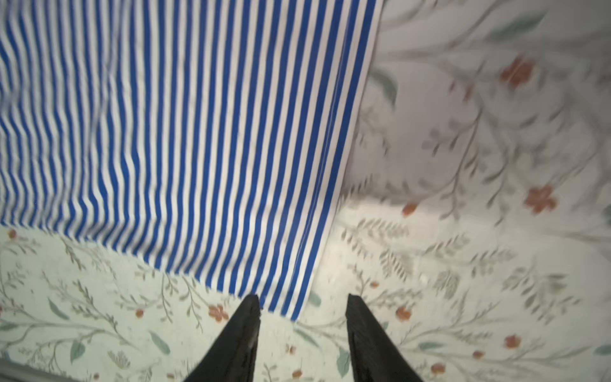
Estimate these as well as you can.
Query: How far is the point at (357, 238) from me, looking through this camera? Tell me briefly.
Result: The depth is 0.156 meters.
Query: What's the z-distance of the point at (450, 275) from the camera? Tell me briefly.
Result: Its depth is about 0.154 meters.
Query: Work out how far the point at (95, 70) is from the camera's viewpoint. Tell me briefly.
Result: It's about 0.150 meters away.
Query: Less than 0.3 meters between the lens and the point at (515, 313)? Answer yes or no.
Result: yes
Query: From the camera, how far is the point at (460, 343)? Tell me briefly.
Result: Maybe 0.166 meters.
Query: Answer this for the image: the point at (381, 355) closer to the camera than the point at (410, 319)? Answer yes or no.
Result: yes
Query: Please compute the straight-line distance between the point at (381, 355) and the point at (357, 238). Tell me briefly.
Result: Approximately 0.097 meters.
